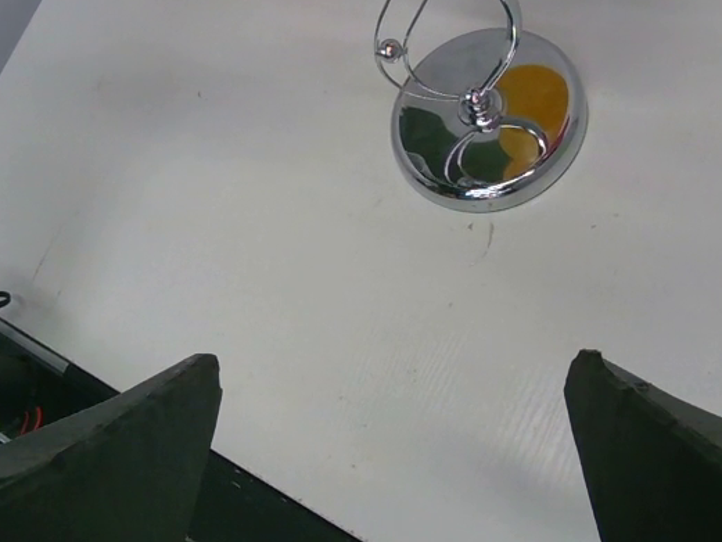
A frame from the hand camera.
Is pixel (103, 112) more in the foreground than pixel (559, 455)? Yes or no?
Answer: no
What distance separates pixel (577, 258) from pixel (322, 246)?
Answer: 19.6 centimetres
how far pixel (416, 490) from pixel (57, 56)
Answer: 60.5 centimetres
